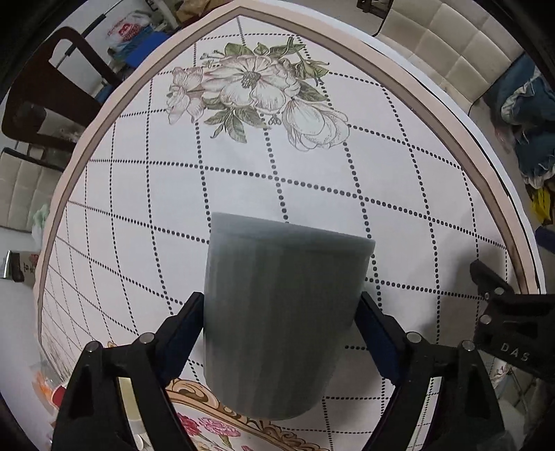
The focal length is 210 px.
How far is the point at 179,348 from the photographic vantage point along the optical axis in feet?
0.247

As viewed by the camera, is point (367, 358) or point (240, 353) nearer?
point (240, 353)

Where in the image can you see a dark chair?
(56, 90)

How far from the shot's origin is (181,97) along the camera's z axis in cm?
16.2

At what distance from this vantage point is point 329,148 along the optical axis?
0.148 m

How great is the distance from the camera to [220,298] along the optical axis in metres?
0.083

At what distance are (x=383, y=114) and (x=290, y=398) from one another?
0.208 meters

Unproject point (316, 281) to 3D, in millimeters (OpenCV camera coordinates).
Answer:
(14, 17, 75)

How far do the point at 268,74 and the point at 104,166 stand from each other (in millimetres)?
201

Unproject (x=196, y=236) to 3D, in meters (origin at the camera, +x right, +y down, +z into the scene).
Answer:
(-0.064, 0.001, 0.158)

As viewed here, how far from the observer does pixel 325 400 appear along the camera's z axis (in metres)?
0.146

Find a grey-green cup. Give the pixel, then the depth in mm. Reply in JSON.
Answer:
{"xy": [281, 312], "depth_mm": 75}

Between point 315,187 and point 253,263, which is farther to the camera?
point 315,187

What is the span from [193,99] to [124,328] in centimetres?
24.2

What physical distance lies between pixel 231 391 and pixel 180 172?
16.2 cm

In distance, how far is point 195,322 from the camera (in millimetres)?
94

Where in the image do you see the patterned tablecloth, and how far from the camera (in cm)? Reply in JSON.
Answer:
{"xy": [242, 166], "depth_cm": 15.5}

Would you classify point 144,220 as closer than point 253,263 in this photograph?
No

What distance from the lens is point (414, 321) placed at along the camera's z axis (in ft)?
0.458

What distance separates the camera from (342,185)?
14.7 centimetres
